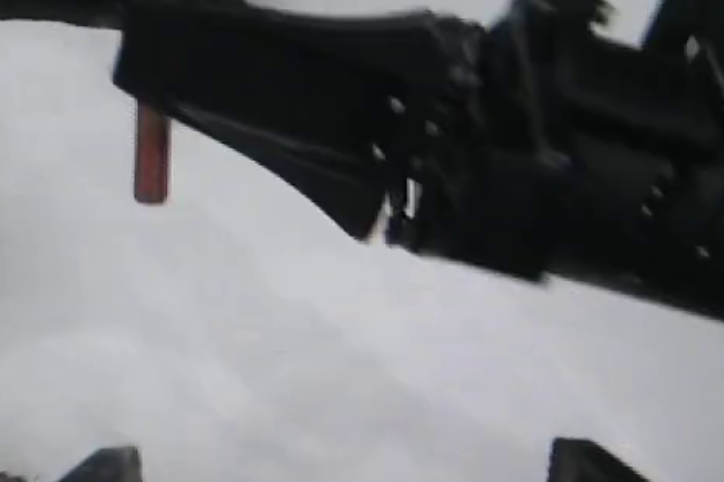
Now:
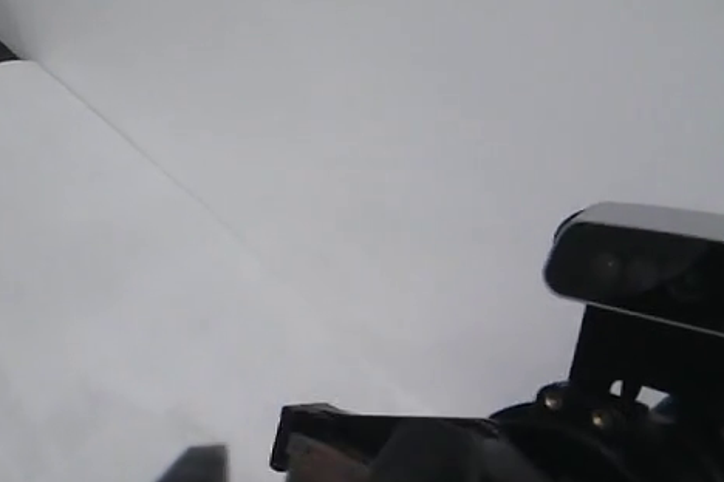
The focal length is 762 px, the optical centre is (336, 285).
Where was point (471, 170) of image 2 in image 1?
hidden
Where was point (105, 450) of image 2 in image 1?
[297, 380]
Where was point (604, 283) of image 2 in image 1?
moved
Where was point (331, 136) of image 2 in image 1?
hidden
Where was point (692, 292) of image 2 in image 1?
moved
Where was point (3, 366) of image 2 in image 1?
[223, 285]
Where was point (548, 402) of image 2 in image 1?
moved
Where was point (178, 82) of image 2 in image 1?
hidden
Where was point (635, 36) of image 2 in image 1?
out of view
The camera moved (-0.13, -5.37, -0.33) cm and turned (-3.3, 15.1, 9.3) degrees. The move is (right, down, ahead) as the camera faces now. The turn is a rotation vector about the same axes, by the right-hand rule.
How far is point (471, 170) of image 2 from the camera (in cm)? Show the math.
Match in image 1: hidden, so can't triangulate
Estimated depth ≈ 61.2 cm
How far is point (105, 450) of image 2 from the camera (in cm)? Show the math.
Match in image 1: (297, 380)
Lens distortion: small
Without the rotation = (297, 380) rotated by (3.3, -15.1, -9.3) degrees = (103, 361)
Parallax in y = 361 − 450 = -89 px
Pixels from centre = 361 − 285 = 76 px
Depth = (focal length × move down − pixels from centre × move ahead) / parallax = (762 × (-5.37) − 76 × (-0.33)) / (-89) = (-4091.94 − (-25.08)) / (-89) = -4066.86 / (-89) = 45.7 cm
